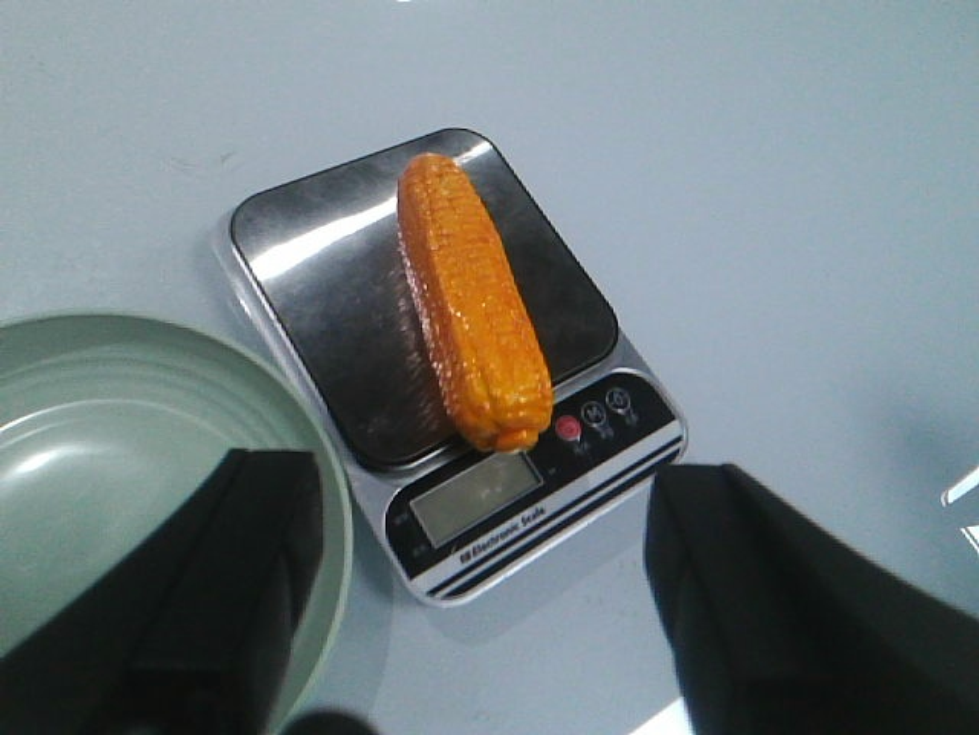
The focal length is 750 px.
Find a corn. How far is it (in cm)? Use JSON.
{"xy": [484, 351], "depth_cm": 27.8}
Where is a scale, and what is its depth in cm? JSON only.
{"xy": [461, 516], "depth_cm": 30.3}
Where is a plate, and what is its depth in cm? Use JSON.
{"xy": [124, 406], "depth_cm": 31.2}
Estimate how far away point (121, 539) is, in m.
0.291
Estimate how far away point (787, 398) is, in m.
0.387
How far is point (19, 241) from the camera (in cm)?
34.2
